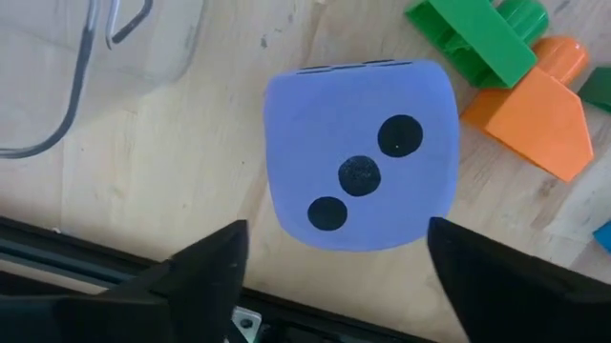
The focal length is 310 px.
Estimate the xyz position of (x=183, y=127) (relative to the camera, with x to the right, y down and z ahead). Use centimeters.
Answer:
(-8.0, -3.1, 19.9)

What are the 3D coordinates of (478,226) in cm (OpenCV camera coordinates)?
(12.5, 3.8, 22.5)

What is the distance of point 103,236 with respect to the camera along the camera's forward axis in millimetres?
239

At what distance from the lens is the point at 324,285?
25.3 centimetres

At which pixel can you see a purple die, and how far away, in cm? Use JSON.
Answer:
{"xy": [361, 151], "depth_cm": 11.8}

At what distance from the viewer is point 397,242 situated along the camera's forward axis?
13.5 cm

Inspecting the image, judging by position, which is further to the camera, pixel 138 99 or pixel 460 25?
pixel 138 99

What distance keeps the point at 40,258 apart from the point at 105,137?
110 mm

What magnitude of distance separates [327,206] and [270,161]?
30mm

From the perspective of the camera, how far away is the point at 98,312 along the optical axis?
0.042 m

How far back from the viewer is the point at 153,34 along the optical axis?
0.176 metres

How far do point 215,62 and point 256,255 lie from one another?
0.144m

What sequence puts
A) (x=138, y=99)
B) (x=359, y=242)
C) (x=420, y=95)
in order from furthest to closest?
(x=138, y=99) > (x=359, y=242) > (x=420, y=95)

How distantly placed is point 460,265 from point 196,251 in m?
0.072

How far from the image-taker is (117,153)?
209 mm

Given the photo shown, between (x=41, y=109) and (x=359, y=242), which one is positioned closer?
(x=359, y=242)

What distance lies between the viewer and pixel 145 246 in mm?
242

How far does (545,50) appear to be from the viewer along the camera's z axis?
14.8 centimetres
